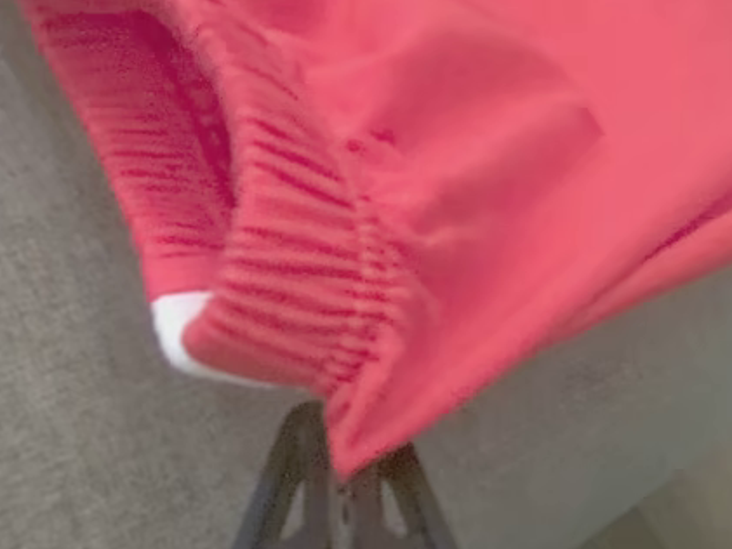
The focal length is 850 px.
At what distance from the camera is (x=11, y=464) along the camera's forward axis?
0.12 metres

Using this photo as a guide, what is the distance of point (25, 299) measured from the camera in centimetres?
13.1

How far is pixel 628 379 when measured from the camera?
20.8 centimetres

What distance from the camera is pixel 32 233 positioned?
13.5cm
